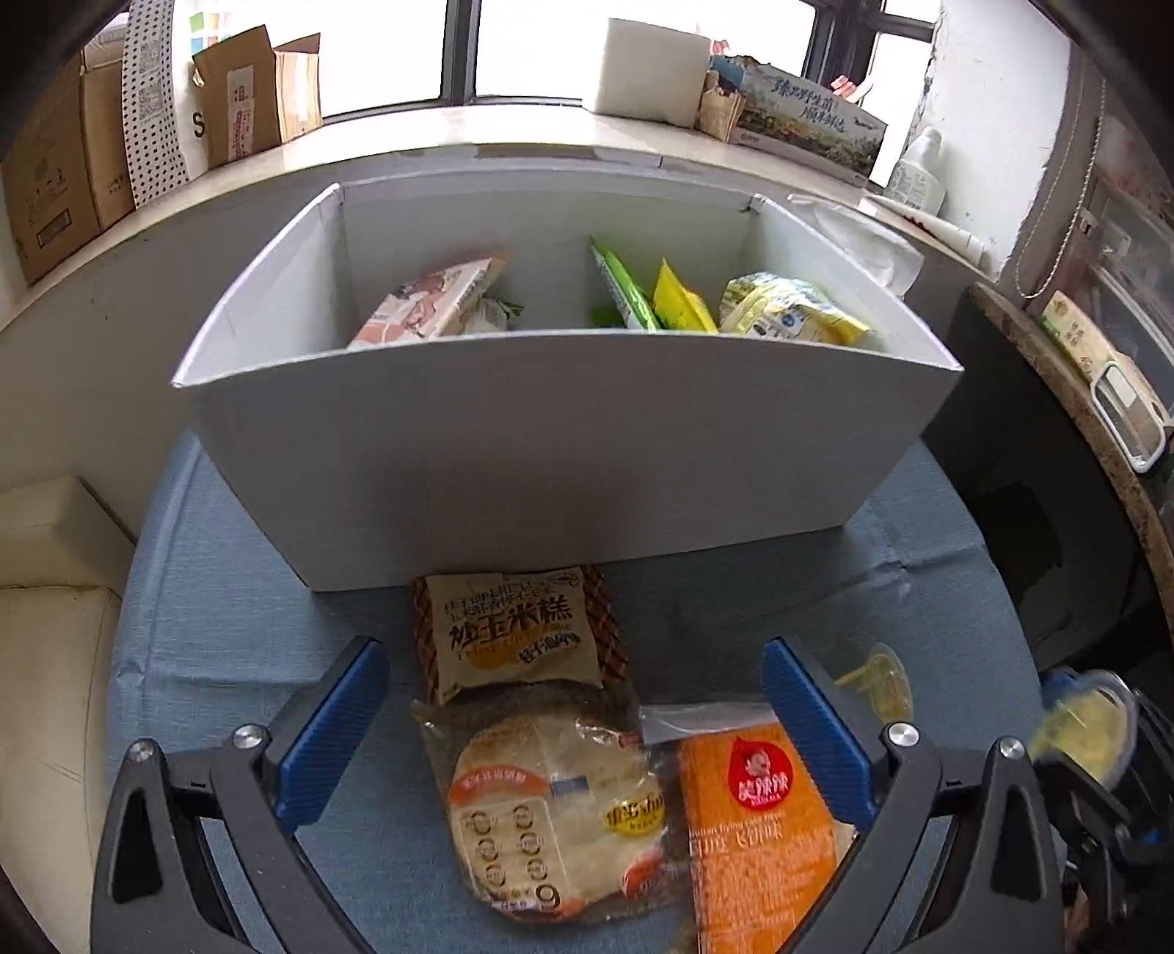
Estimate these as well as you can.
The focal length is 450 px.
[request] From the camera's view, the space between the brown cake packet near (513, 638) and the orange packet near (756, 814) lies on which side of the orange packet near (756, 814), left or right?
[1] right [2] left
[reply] 2
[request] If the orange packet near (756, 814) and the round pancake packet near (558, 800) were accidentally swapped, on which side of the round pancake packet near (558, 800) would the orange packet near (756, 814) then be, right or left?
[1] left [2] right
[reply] 1
